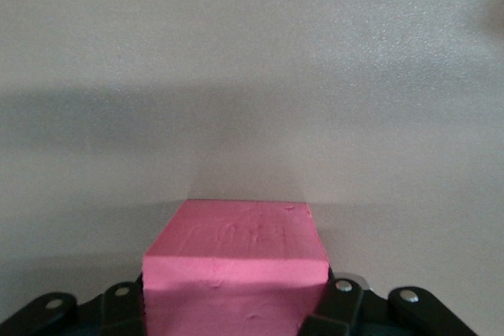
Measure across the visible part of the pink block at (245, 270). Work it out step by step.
Physical size: about 5.9 cm
Edge pixels: (143, 270), (327, 270)
Size in pixels = 327 - 143 = 184 px
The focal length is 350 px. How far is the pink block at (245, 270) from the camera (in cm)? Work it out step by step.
Depth = focal length * physical size / size in pixels = 350 * 5.9 / 184 = 11.2 cm
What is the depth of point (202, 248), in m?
0.114
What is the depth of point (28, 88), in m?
0.163
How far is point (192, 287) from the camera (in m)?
0.108
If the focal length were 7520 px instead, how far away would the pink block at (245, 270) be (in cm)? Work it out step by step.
Depth = focal length * physical size / size in pixels = 7520 * 5.9 / 184 = 241.1 cm
